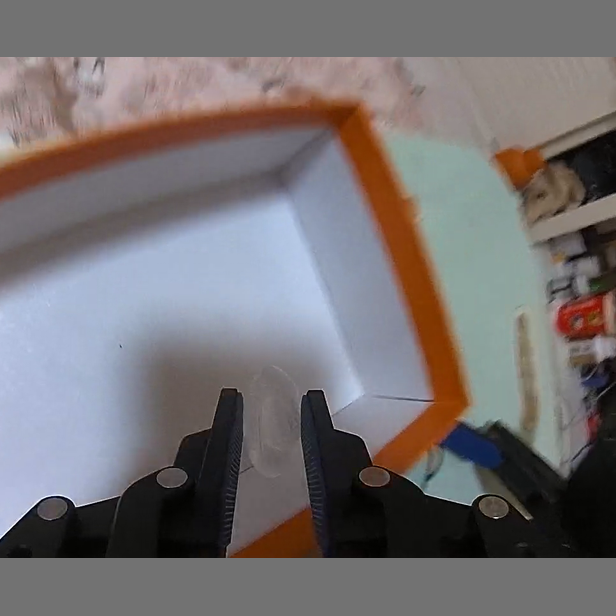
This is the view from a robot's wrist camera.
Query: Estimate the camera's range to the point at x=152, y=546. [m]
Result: 0.054
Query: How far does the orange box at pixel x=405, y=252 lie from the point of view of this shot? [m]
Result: 0.150
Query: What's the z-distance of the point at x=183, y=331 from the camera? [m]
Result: 0.151
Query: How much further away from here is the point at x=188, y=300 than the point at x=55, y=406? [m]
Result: 0.035
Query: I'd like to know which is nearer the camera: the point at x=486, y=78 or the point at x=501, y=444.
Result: point at x=501, y=444
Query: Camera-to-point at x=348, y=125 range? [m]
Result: 0.147
